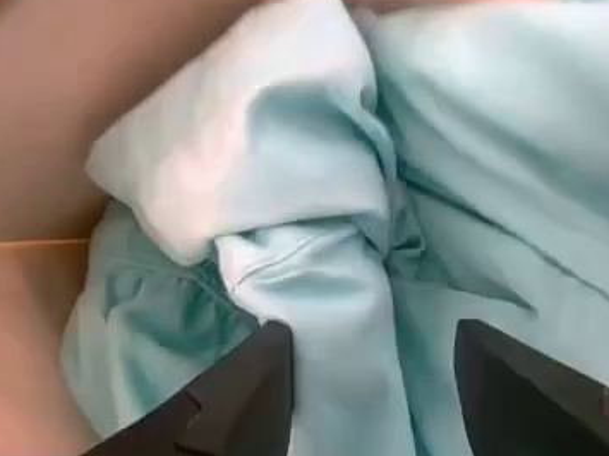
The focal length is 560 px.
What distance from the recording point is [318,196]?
0.140m

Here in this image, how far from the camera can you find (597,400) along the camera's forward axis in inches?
2.72

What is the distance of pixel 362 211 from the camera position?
143mm

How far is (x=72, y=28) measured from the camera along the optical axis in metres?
0.143

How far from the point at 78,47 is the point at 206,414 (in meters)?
0.117

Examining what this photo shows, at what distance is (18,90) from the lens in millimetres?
148

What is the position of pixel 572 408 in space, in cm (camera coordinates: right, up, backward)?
(3.3, -2.2, -6.7)

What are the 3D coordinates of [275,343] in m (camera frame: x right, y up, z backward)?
(-0.005, -0.019, -0.092)

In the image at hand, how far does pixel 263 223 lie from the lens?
139mm

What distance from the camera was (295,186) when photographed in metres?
0.140

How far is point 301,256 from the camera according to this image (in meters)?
0.135

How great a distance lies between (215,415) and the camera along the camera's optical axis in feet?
0.221

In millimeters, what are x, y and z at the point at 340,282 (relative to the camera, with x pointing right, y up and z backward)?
(9, -13, -135)
